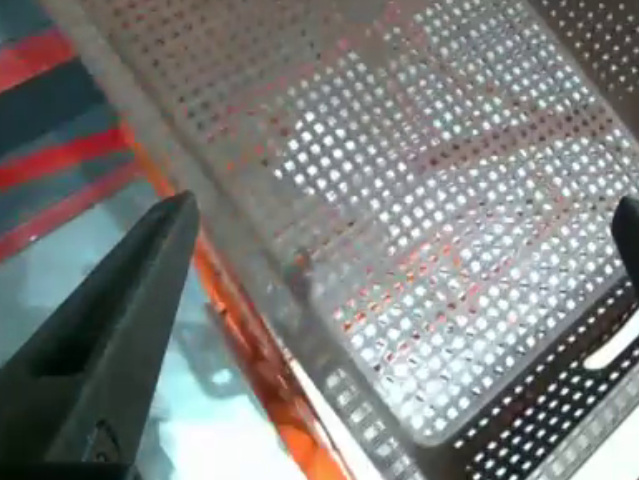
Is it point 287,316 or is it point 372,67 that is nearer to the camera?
point 287,316

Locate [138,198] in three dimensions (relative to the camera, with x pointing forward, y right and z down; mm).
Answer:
(1061, -336, -79)

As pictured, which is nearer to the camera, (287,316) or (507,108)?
(287,316)

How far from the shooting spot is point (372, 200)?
434mm

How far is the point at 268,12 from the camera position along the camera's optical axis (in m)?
0.445

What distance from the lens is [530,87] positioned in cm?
46.9

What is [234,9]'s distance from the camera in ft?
1.446

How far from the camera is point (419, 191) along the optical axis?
441mm

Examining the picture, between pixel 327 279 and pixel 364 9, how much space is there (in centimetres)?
23.4

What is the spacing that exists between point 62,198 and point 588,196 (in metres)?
0.868

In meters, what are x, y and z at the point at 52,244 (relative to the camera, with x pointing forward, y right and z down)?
(1.020, -0.471, 0.008)

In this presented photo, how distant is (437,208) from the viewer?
1.443 feet

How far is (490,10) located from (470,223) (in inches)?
7.91

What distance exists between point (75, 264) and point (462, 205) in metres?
0.808

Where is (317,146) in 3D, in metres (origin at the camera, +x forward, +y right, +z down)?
(0.434, 0.000, -0.074)

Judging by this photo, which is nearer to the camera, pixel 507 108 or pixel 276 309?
pixel 276 309

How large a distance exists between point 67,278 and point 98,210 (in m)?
0.132

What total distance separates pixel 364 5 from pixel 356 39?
0.032 meters

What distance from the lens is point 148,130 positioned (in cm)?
31.6

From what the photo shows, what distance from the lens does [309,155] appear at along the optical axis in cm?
43.2

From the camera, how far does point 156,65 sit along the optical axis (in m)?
0.423
